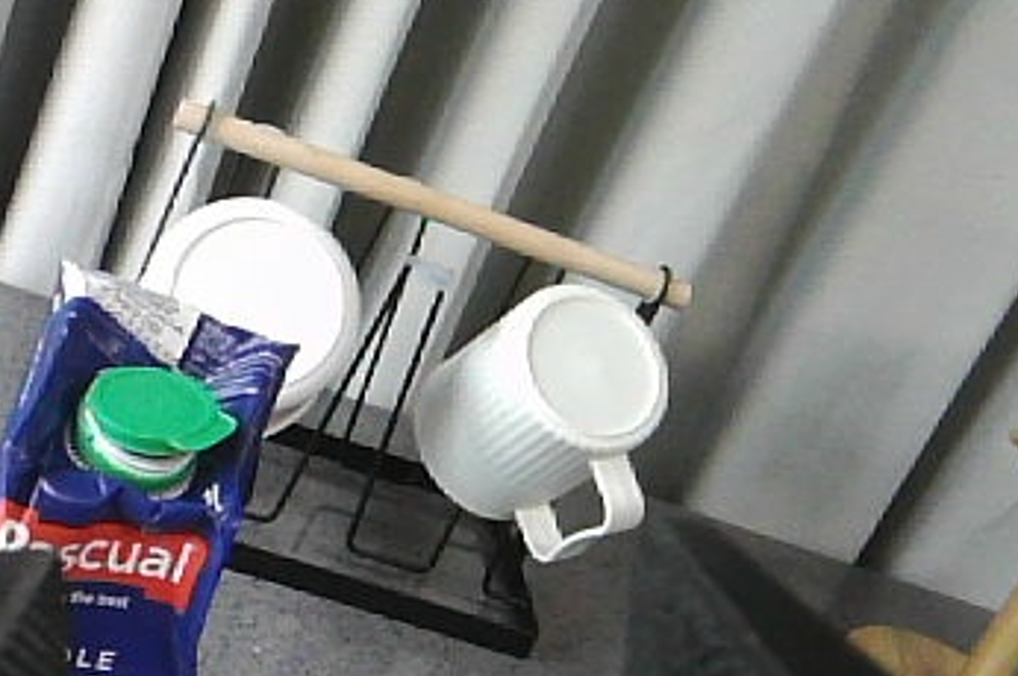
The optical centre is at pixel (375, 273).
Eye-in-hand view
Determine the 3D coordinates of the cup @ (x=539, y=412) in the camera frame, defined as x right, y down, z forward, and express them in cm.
(6.7, 5.7, 58.6)
